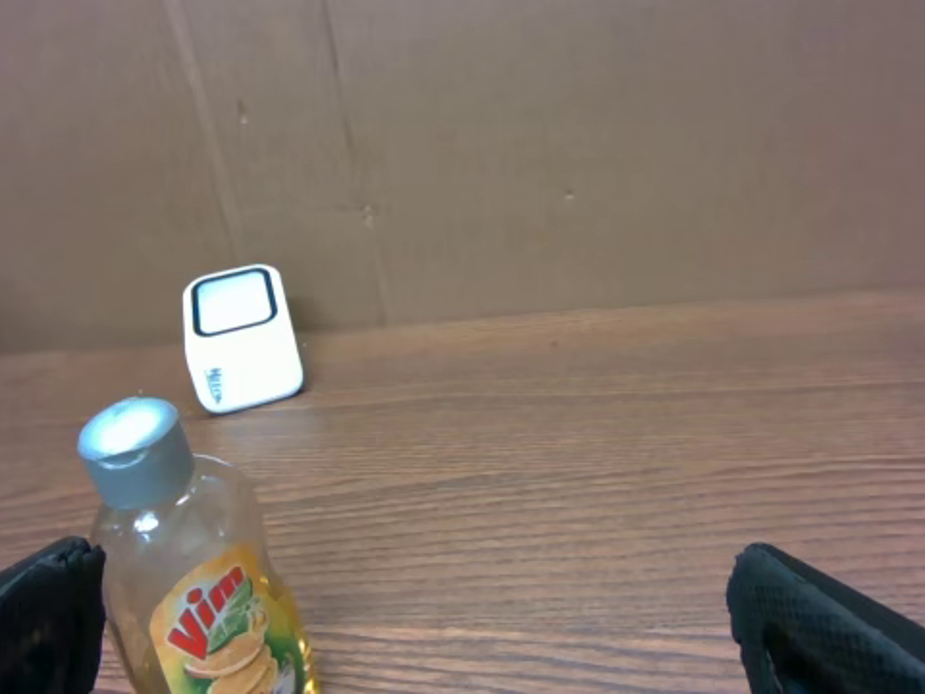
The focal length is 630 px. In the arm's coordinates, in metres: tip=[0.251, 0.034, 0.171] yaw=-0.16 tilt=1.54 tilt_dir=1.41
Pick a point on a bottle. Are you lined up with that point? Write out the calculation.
Bottle: pixel (203, 619)
Where the gripper would land, going straight down: below the picture
Gap right in the picture: about -0.094 m
Gap up in the picture: about 0.079 m
Picture right, in the arm's axes = (cos(yaw), sin(yaw)) = (cos(-0.16), sin(-0.16)) = (0.987, -0.159)
Picture up, in the arm's axes = (-sin(yaw), cos(yaw)) = (0.159, 0.987)
Move = gap right * picture right + gap up * picture up = -0.094 * (0.987, -0.159) + 0.079 * (0.159, 0.987) = (-0.080, 0.093) m
New position = tip + move = (0.251, 0.034) + (-0.080, 0.093) = (0.171, 0.127) m
Length of the move = sqrt((-0.080)^2 + 0.093^2) = 0.123 m
Lined up (within 0.02 m)? 0.123 >= 0.02, so no
